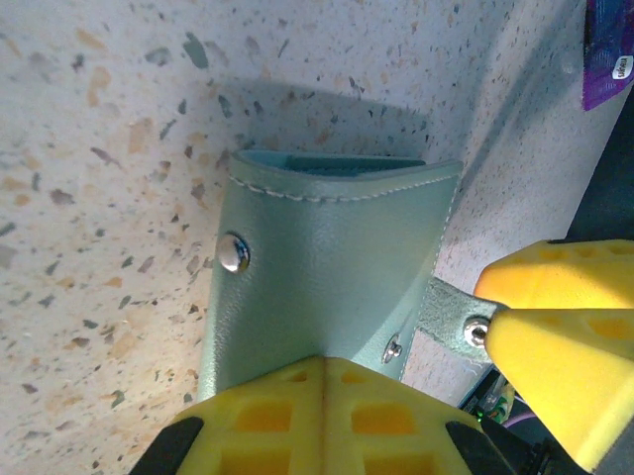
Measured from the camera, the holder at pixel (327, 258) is 7cm away.
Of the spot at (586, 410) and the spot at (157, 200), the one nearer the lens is the spot at (157, 200).
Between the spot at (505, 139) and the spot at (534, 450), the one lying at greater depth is the spot at (534, 450).
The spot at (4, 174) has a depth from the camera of 5cm.
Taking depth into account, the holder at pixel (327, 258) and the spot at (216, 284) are 2cm apart.
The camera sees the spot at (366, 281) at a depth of 9cm.
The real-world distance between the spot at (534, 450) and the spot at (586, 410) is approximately 35cm.
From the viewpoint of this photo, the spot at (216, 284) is 7cm away.
